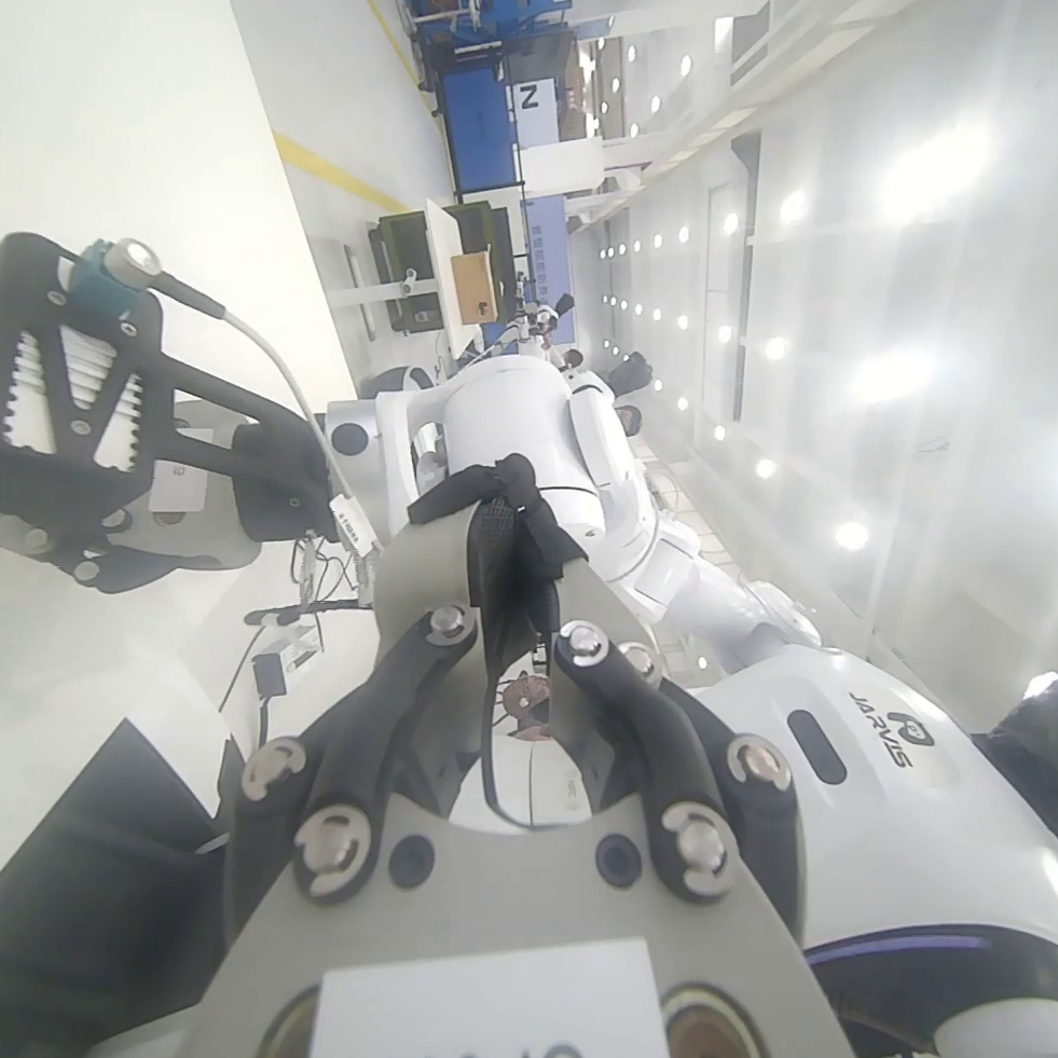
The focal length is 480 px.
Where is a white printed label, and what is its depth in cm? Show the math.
Location: (566, 1018)
Opposite edges: (317, 1015), (660, 1015)
Apparent size = 660 - 317 = 343 px
Physical size ≈ 3.3 cm
Depth = focal length * physical size / apparent size = 480 * 3.3 / 343 = 4.6 cm
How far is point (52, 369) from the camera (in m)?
0.113
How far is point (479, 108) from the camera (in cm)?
543.9
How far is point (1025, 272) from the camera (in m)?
3.168
